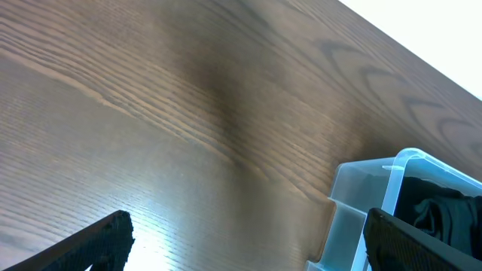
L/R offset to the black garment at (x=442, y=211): 9 inches right
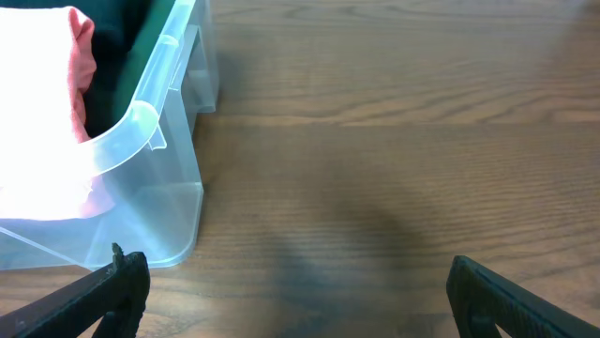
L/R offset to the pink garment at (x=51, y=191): 4 inches left
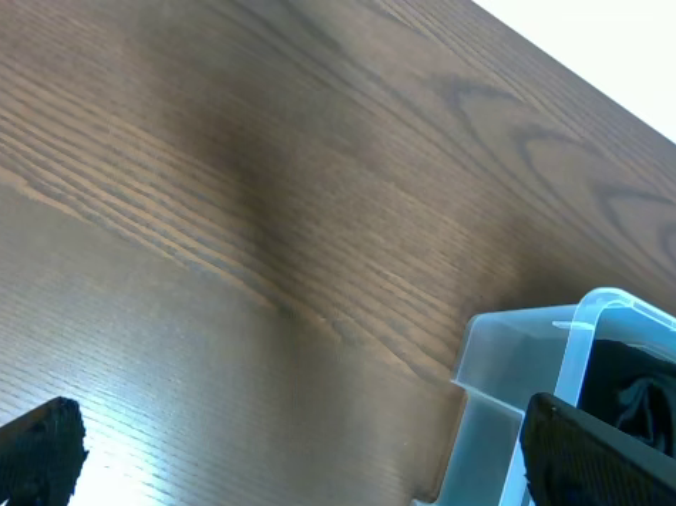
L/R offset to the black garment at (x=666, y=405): 9 inches right
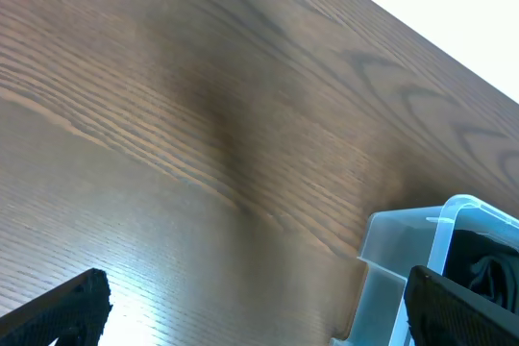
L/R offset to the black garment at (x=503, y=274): 9 inches right
